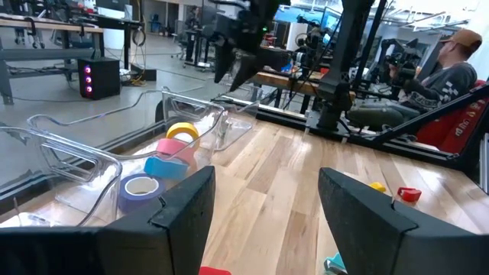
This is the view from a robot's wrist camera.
gripper lateral delta to the purple tape roll at 143,187: Left: 15 cm
lateral gap from the gripper to the blue tape roll at 160,168: Left: 14 cm
wrist cam up-down from the tool axis to the purple tape roll at 143,187: Down: 12 cm
approach-axis distance from fingertips to the blue tape roll at 160,168: 23 cm
the purple tape roll at 143,187 along-axis distance ahead of gripper: 20 cm
